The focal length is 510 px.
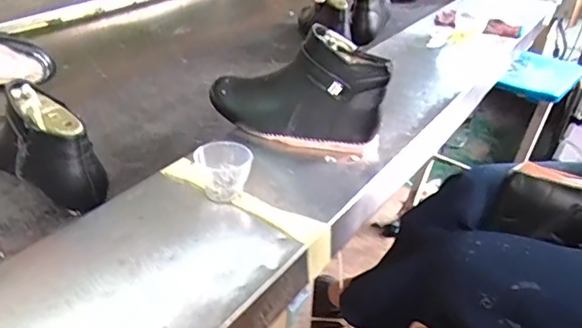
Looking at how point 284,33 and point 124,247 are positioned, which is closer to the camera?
point 124,247

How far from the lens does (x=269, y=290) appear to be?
19.25 inches

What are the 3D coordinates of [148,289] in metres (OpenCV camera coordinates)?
(-0.133, 0.116, 0.477)

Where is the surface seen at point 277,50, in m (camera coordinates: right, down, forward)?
(-0.029, -0.239, 1.078)

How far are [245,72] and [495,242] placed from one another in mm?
530

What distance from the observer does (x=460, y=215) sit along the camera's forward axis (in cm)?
82.1

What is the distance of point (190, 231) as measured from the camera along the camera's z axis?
1.796ft

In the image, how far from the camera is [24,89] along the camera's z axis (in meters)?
0.583

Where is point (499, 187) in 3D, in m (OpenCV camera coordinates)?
(0.319, 0.036, 0.785)

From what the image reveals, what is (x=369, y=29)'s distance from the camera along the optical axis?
1141mm

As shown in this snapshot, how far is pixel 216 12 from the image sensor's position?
154.6cm

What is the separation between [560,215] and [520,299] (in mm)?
142

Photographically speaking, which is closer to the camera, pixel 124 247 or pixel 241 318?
pixel 241 318

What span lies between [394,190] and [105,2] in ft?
3.075

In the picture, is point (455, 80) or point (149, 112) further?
point (455, 80)

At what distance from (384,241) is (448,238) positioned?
571 millimetres

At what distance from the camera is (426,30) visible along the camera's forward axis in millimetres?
1165

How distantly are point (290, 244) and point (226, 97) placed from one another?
10.96 inches

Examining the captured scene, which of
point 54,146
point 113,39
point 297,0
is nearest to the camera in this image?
point 54,146

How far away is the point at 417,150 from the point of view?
4.628 feet

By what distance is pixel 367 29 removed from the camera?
1141 mm

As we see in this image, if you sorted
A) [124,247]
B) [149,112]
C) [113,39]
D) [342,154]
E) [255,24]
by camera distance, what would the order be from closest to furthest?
[124,247], [342,154], [149,112], [113,39], [255,24]

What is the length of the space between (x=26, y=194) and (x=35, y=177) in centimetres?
4.5
